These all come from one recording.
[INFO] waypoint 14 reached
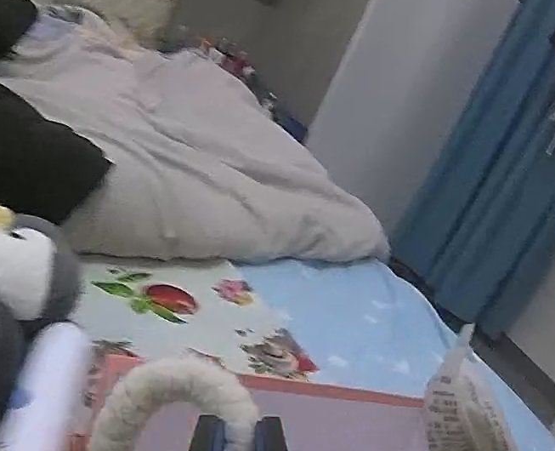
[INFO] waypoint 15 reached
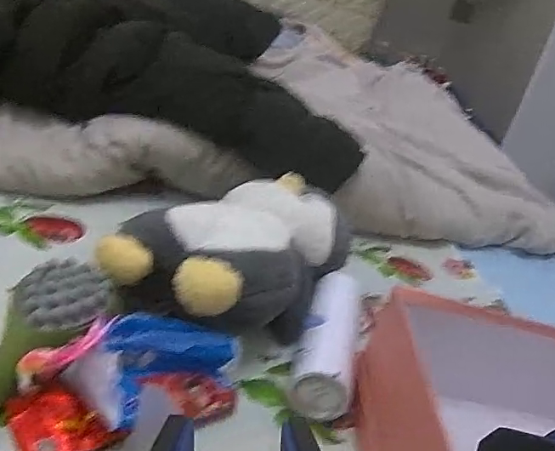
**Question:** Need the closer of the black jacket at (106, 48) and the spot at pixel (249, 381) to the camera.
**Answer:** The spot at pixel (249, 381).

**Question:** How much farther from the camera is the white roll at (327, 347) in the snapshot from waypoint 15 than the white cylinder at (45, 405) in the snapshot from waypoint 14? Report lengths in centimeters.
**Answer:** 13.8 centimeters.

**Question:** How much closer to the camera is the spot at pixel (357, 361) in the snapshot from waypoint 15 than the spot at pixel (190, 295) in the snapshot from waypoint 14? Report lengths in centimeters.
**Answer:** 16.4 centimeters.

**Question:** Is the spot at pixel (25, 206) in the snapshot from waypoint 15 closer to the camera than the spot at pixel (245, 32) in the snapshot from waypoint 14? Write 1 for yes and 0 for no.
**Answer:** 1

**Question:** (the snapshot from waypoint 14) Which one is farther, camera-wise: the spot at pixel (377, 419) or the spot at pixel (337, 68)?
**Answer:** The spot at pixel (337, 68).

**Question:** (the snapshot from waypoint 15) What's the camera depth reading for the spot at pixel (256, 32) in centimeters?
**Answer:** ~111.4 centimeters.

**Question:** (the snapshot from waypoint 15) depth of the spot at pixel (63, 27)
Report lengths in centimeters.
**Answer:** ~79.4 centimeters.

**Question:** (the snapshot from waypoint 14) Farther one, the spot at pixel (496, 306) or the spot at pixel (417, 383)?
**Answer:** The spot at pixel (496, 306).

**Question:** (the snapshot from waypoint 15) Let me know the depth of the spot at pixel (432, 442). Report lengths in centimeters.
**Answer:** ~42.8 centimeters.

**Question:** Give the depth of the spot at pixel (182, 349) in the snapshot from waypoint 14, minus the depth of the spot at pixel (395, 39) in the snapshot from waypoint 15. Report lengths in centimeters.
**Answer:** -163.5 centimeters.

